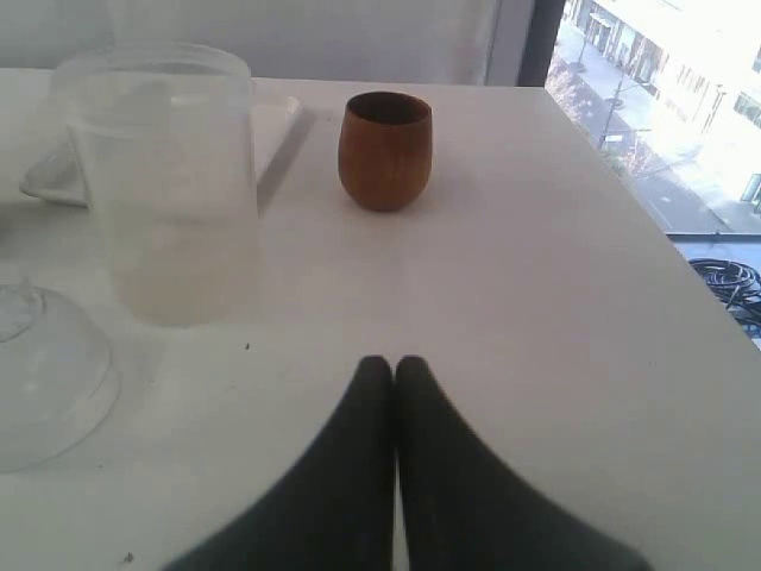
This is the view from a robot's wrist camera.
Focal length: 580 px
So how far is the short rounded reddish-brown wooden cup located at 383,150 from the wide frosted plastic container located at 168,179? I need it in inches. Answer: 7.1 inches
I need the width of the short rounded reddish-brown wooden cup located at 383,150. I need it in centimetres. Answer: 7.1 centimetres
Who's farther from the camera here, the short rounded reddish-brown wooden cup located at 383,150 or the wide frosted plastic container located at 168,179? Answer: the short rounded reddish-brown wooden cup
